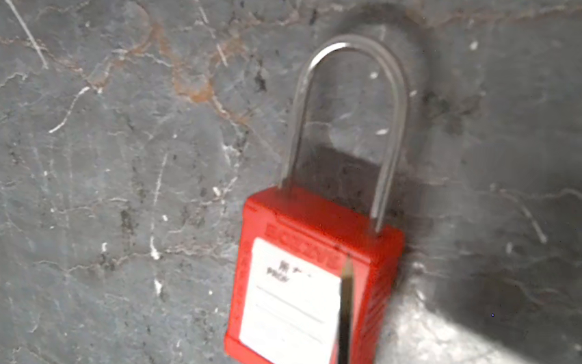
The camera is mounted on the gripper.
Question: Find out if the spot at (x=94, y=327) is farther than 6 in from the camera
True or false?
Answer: true

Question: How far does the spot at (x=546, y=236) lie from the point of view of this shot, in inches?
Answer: 3.9 in

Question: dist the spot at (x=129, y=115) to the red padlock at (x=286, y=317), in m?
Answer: 0.091 m

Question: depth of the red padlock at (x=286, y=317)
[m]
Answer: 0.118 m

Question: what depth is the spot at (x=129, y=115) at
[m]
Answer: 0.167 m

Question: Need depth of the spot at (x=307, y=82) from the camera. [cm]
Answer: 11.3 cm

